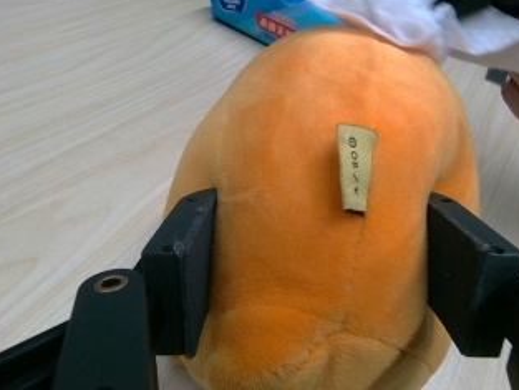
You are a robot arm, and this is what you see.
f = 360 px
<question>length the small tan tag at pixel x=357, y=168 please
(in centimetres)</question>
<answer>2.0 cm</answer>
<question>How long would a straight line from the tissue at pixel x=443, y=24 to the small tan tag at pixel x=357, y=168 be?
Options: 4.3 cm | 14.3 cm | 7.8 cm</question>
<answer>7.8 cm</answer>
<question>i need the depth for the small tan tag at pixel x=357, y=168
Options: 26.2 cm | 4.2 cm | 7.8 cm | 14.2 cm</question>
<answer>7.8 cm</answer>
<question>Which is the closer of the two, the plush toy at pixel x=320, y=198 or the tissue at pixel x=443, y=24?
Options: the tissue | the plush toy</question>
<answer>the plush toy</answer>
